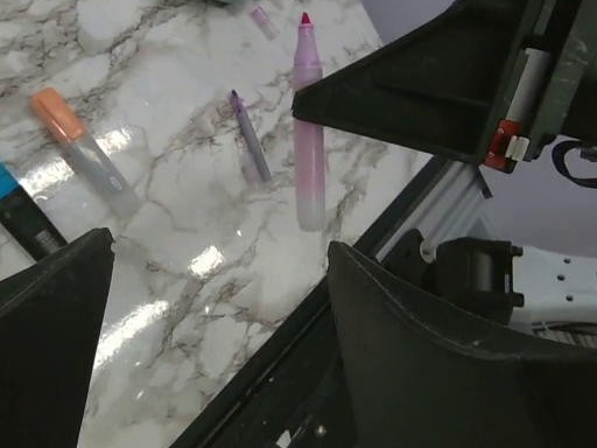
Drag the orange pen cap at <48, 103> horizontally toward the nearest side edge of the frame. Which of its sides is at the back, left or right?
Right.
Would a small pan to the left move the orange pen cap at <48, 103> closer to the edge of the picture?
No.
